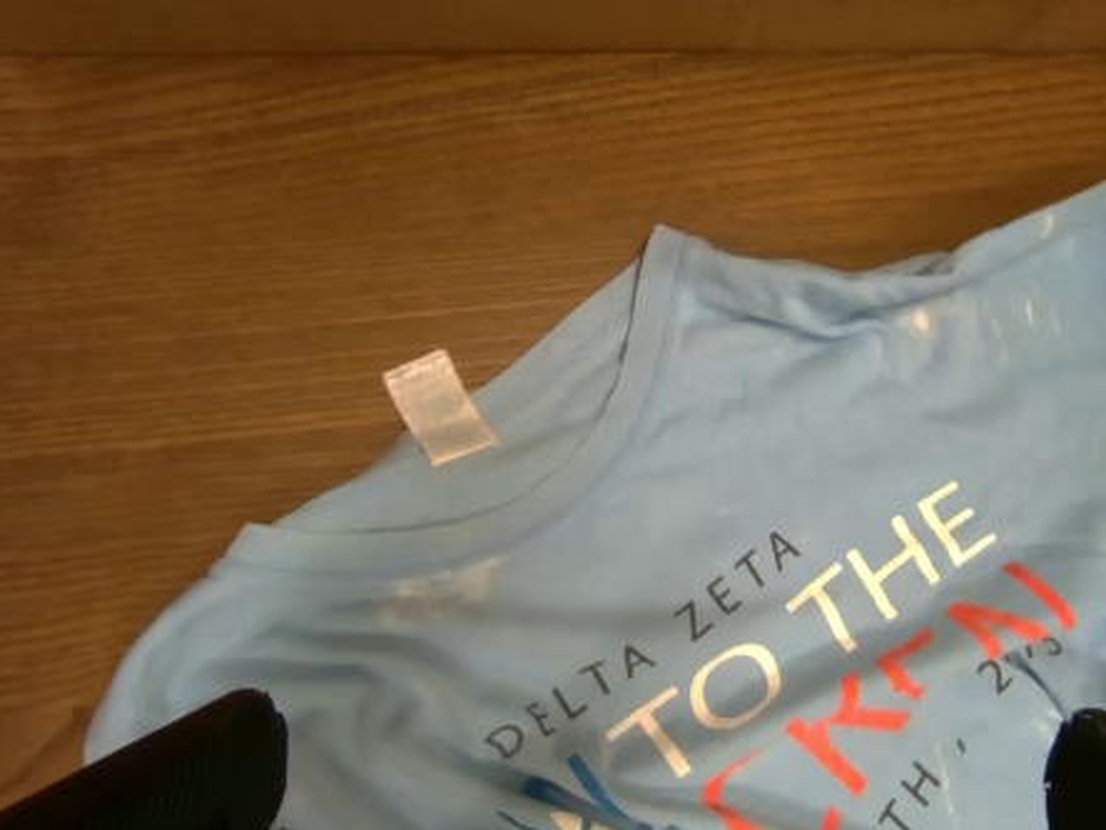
The small white rectangular label seen at (424, 385) less wide than 0.064 meters? Yes or no?
yes
Can you tell how far the fabric seen at (678, 651) is from the camera?
roughly 0.319 meters
Quick question, how long is the small white rectangular label seen at (424, 385)?
roughly 0.044 meters
